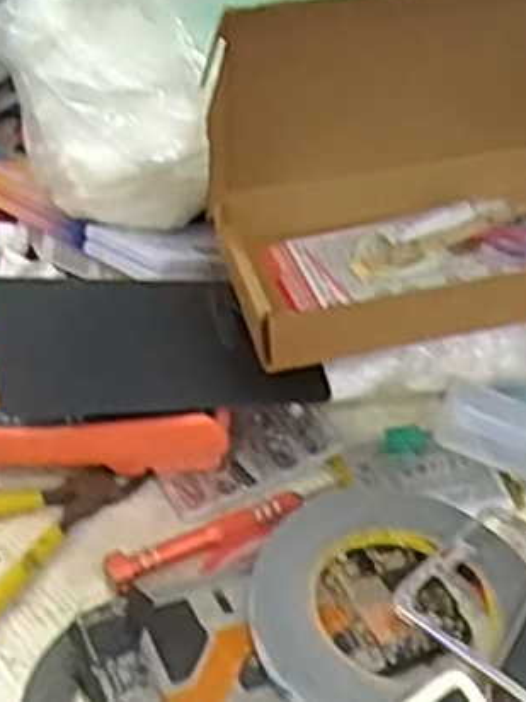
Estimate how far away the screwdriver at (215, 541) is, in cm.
46.7
